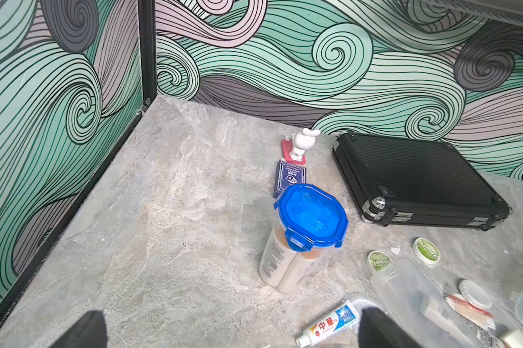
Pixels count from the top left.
What is the remaining forward travel for the fingers to reach the toothpaste tube at pixel (343, 317)?
19.4 cm

In this picture, the lid at pixel (313, 215) is left of the gripper or right?
Right

What lateral correction lines the TCP up with the toothpaste tube at pixel (343, 317)?
Right 15.8 cm

In this camera frame, is the toothpaste tube at pixel (343, 317) above or below where the gripper is pointing, i.e. should it move up or down?
Down

If the hand keeps moving straight where it points, how far until the fingertips are level with the lid at pixel (313, 215)?
21.2 cm

